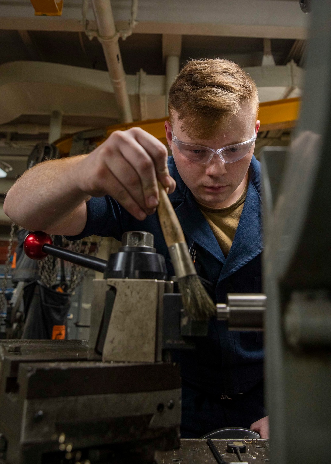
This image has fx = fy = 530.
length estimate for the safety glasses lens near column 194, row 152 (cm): 6.7
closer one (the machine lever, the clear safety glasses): machine lever
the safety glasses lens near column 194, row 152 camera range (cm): 97.5
